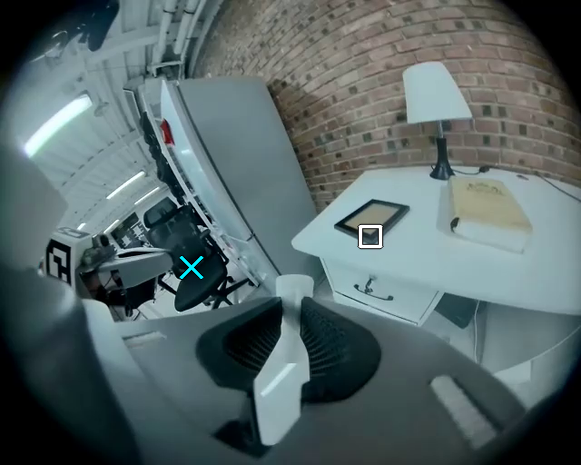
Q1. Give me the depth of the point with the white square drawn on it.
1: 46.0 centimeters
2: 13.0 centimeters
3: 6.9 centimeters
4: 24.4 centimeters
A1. 4

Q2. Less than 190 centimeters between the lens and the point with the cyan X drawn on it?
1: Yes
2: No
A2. 1

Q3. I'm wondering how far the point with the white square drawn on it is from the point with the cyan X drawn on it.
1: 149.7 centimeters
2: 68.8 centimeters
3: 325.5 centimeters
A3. 1

